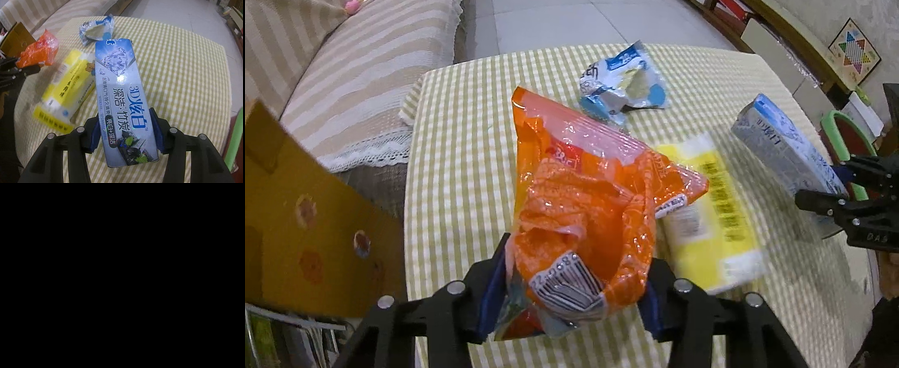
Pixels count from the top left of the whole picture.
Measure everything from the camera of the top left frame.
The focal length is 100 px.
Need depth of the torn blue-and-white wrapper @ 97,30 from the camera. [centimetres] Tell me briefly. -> The torn blue-and-white wrapper @ 97,30 sits 21.3 centimetres from the camera.
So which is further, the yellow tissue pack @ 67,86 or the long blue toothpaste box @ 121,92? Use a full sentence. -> In this photo, of the yellow tissue pack @ 67,86 and the long blue toothpaste box @ 121,92, the more distant one is the yellow tissue pack.
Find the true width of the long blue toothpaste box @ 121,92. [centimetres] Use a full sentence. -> From the image, the width of the long blue toothpaste box @ 121,92 is estimated at 4.4 centimetres.
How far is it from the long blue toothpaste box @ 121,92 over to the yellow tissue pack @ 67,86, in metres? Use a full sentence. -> The long blue toothpaste box @ 121,92 and the yellow tissue pack @ 67,86 are 0.105 metres apart.
